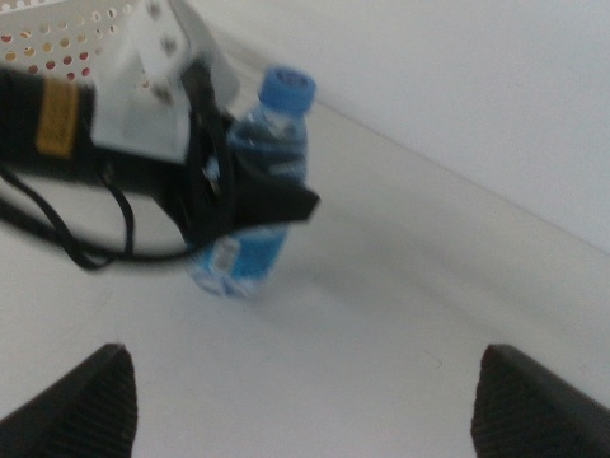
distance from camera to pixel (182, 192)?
Approximately 0.300 meters
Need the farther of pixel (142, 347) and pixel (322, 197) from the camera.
Pixel (322, 197)
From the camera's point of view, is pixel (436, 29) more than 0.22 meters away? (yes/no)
Yes
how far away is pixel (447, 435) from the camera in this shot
Approximately 0.371 meters
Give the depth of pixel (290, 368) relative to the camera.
Approximately 0.396 meters
